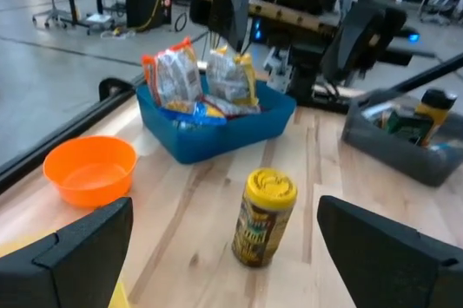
Estimate the camera's range to the small yellow-lidded jar at (270, 190). Roughly 25.8 cm from the viewpoint.
What's the actual width across the small yellow-lidded jar at (270, 190)? 4.6 cm or so.
Depth to the orange bowl, please. Somewhere near 42.4 cm.
Checking: how far is the orange bowl at (89, 165) from the small yellow-lidded jar at (270, 190)? Straight line: 28.6 cm.
